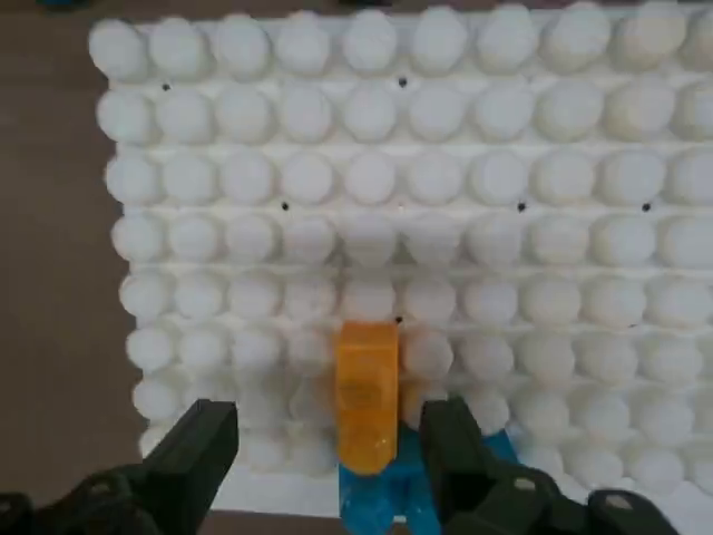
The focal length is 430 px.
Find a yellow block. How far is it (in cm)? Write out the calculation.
Location: (368, 390)
Edge pixels: (366, 322), (366, 475)
Span in the image = 475 - 322 = 153 px
Physical span ~ 7.4 cm
Distance from the camera = focal length * physical span / span in the image = 430 * 7.4 / 153 = 20.8 cm
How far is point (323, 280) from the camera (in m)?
0.227
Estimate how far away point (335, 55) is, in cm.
20.8
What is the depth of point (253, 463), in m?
0.253
